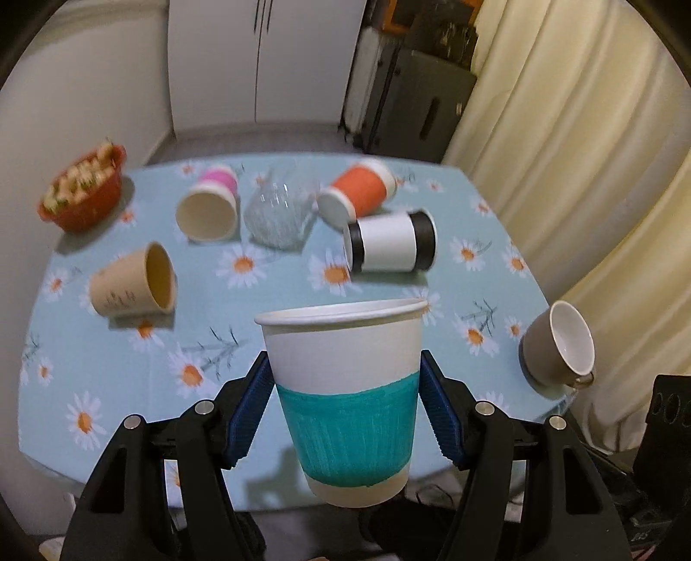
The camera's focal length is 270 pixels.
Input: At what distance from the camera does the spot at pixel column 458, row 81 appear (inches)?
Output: 31
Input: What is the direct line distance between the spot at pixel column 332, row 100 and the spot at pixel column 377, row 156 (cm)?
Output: 53
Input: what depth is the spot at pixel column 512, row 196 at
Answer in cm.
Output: 84
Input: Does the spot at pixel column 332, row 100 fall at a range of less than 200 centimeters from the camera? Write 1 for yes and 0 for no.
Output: 1
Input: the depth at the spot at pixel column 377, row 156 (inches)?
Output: 44
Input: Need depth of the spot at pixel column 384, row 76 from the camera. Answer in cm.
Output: 89
